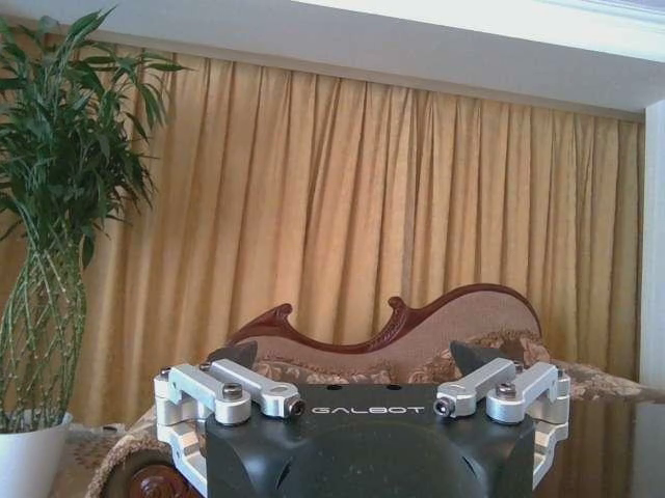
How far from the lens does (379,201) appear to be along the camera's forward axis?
8.676 feet

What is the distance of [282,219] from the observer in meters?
2.579

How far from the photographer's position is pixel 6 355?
5.464 feet

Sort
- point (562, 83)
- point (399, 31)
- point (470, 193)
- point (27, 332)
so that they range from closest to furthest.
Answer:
point (27, 332)
point (399, 31)
point (562, 83)
point (470, 193)

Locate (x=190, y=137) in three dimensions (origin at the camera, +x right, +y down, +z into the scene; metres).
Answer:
(-0.885, -0.723, 2.515)

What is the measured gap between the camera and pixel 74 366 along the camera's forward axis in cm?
180.5

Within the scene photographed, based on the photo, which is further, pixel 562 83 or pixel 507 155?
pixel 507 155

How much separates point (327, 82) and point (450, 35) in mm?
902

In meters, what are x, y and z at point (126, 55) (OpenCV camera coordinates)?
(-1.272, -1.220, 2.483)

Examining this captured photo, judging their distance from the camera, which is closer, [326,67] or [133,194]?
[133,194]

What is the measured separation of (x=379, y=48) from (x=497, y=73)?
0.704 m

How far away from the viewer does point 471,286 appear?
2167mm

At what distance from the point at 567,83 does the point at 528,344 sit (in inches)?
61.93

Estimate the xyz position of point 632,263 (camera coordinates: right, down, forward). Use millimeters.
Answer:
(2124, 60, 2894)

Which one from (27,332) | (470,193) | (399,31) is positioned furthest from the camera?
(470,193)

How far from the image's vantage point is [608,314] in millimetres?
2837

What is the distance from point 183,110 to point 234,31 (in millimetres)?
600

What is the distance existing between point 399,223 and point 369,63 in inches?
38.41

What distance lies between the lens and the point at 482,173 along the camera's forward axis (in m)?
2.808

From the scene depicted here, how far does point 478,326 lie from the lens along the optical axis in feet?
6.743

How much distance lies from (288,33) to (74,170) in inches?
49.37

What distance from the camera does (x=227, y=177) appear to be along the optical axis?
2.538 metres

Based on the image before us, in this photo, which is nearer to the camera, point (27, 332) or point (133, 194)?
point (27, 332)
